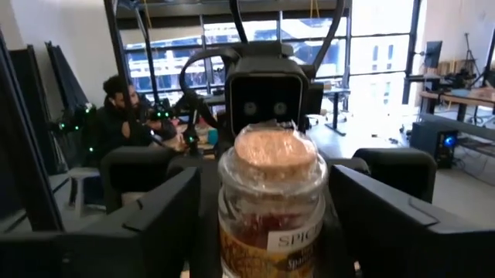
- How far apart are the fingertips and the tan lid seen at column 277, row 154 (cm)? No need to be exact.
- 3 cm
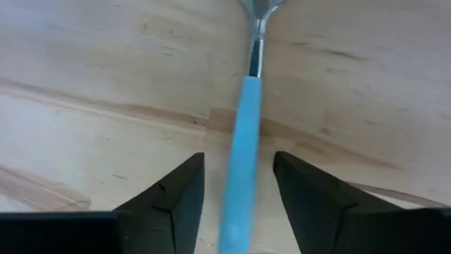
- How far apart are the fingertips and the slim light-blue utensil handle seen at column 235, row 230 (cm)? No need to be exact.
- 3 cm
